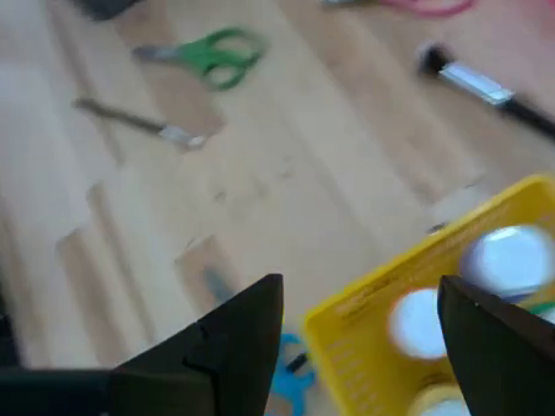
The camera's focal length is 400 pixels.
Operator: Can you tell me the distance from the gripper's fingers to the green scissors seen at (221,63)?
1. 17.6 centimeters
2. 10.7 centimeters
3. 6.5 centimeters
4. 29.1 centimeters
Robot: 4
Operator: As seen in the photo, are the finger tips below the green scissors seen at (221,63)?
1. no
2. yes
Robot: 2
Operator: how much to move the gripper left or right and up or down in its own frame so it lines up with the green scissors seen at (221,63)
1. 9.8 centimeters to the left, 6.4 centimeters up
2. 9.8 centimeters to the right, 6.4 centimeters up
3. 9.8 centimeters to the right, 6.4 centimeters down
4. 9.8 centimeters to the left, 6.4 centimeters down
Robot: 1
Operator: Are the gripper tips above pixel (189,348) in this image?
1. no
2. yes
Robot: 2
